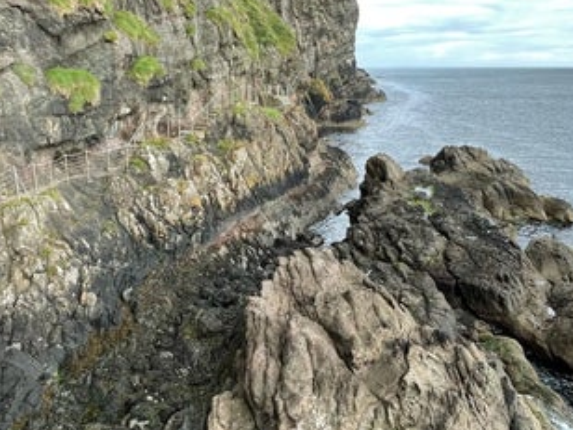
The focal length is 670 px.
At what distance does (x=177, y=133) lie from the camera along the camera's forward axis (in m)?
42.8

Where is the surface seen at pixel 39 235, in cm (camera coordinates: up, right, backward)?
(-80, -965, -2533)

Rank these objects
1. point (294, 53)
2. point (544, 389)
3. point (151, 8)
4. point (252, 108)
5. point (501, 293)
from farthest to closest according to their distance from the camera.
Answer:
point (294, 53) > point (252, 108) > point (151, 8) > point (501, 293) > point (544, 389)

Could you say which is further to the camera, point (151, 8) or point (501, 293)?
point (151, 8)

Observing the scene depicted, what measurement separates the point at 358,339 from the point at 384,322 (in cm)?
185

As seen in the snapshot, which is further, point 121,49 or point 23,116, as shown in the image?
point 121,49

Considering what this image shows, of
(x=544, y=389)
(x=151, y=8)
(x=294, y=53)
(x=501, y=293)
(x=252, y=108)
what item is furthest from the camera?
(x=294, y=53)

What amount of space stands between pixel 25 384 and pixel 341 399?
1044 centimetres

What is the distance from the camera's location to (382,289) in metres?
26.8

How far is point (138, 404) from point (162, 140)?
19410mm

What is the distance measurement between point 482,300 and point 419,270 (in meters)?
3.83

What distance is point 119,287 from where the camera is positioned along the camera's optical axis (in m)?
28.6

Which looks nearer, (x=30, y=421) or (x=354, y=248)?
(x=30, y=421)

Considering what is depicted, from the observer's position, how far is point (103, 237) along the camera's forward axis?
95.9 ft

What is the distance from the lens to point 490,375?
2279 centimetres

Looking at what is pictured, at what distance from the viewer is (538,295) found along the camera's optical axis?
35030 mm

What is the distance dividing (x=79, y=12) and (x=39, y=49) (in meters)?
3.61

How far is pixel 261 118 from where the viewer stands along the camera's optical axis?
173 ft

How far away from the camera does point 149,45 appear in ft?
134

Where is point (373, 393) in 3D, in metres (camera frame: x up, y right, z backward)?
(-5.68, 2.70, -21.65)

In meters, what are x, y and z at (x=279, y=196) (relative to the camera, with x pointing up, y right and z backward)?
(1.41, -0.58, -49.89)

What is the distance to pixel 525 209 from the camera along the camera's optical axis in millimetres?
56749

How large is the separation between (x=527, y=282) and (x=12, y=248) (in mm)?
25356
